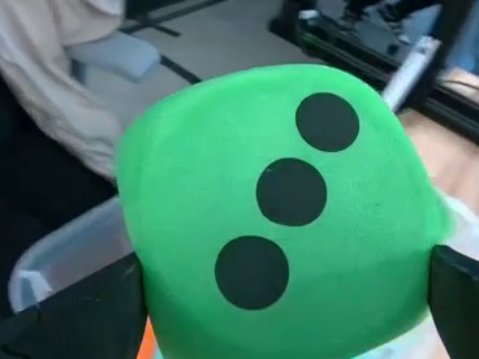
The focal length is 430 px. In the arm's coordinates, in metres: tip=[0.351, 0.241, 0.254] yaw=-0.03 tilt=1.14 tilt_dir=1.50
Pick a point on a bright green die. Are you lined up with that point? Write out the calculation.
Bright green die: at (287, 210)
Going straight down, the gripper lands at: (297, 272)
Offset right in the picture ≈ -0.004 m
Offset up in the picture ≈ 0.007 m
Picture right, in the arm's axes = (cos(yaw), sin(yaw)) = (cos(-0.03), sin(-0.03)) = (1.000, -0.030)
Picture up, in the arm's axes = (-sin(yaw), cos(yaw)) = (0.030, 1.000)
Move = offset right * picture right + offset up * picture up = -0.004 * (1.000, -0.030) + 0.007 * (0.030, 1.000) = (-0.004, 0.007) m
New position = tip + move = (0.351, 0.241) + (-0.004, 0.007) = (0.347, 0.248) m
Length of the move = sqrt((-0.004)^2 + 0.007^2) = 0.008 m
Lined up (within 0.02 m)? 0.008 < 0.02, so yes
